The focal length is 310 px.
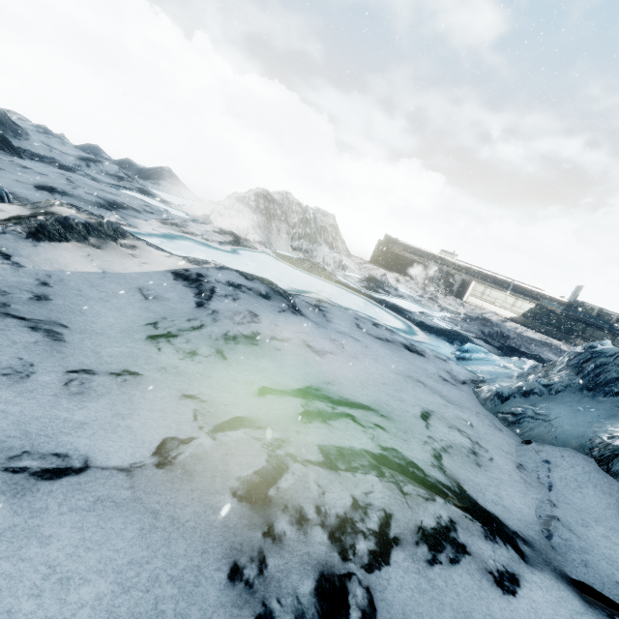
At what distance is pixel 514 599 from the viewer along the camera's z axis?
3.57 meters

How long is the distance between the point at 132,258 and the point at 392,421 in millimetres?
9709

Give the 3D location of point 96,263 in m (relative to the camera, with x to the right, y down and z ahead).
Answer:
(-6.42, -1.38, 9.32)

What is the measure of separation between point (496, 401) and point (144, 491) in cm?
1020

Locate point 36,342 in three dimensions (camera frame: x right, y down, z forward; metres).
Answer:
(-4.52, 0.55, 5.12)

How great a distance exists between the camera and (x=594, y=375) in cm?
944

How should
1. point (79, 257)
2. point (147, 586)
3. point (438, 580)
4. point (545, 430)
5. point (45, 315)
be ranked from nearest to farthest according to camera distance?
1. point (147, 586)
2. point (438, 580)
3. point (45, 315)
4. point (545, 430)
5. point (79, 257)

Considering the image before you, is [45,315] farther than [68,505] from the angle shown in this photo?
Yes

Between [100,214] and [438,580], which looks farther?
[100,214]

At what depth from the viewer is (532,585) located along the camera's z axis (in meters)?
3.86

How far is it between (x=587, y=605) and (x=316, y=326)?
8.92 meters

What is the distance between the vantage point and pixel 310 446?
15.8 ft

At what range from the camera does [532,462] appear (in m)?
7.32

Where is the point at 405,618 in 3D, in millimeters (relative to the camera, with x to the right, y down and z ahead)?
(918, 2947, 2951)

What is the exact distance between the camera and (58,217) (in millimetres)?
10117

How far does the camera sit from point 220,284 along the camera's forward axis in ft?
35.9

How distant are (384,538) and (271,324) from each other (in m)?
6.86

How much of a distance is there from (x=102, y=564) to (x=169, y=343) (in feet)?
14.2

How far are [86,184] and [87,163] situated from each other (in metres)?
19.6

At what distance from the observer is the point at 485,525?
173 inches

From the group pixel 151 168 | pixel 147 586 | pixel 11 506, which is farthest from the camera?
pixel 151 168

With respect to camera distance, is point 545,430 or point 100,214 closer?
point 545,430

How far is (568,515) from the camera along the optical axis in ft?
18.9
